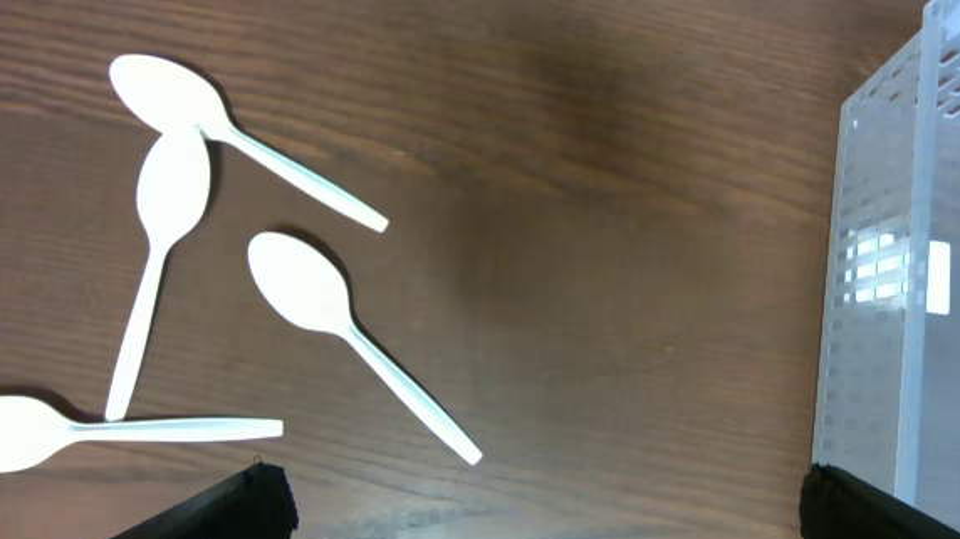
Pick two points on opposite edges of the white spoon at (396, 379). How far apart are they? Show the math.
Real size ≈ 17.4 cm
Edge pixels: (254, 237), (477, 460)
Size in the image = √((477 - 254)² + (460 - 237)²) = 315 px
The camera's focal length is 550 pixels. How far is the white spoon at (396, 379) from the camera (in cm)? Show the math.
Distance = focal length · real size / size in the image = 550 · 17.4 / 315 = 30.4 cm
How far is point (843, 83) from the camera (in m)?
0.347
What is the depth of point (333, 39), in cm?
32.1
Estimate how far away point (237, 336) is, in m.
0.296
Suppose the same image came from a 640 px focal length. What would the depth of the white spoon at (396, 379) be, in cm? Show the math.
Distance = focal length · real size / size in the image = 640 · 17.4 / 315 = 35.4 cm
